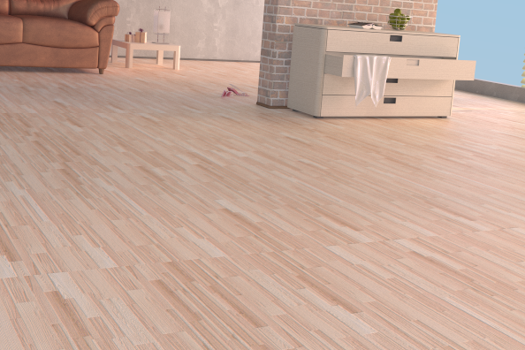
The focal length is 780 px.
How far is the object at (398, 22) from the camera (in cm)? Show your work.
Edges: (387, 21), (410, 21)
Real size ≈ 16.5 cm
Size in pixels = 410 - 387 = 23 px
Distance from the camera = focal length · real size / size in pixels = 780 · 16.5 / 23 = 559.6 cm
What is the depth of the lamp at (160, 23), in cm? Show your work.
Edges: (162, 9), (161, 42)
Real size ≈ 34.4 cm
Size in pixels = √((162 - 161)² + (42 - 9)²) = 33 px
Distance from the camera = focal length · real size / size in pixels = 780 · 34.4 / 33 = 813.1 cm
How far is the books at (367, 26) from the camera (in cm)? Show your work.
Edges: (348, 23), (382, 27)
Real size ≈ 23.9 cm
Size in pixels = √((382 - 348)² + (27 - 23)²) = 34 px
Distance from the camera = focal length · real size / size in pixels = 780 · 23.9 / 34 = 548.3 cm
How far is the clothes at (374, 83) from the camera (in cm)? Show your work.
Edges: (374, 55), (374, 106)
Real size ≈ 33.7 cm
Size in pixels = 106 - 55 = 51 px
Distance from the camera = focal length · real size / size in pixels = 780 · 33.7 / 51 = 515.4 cm
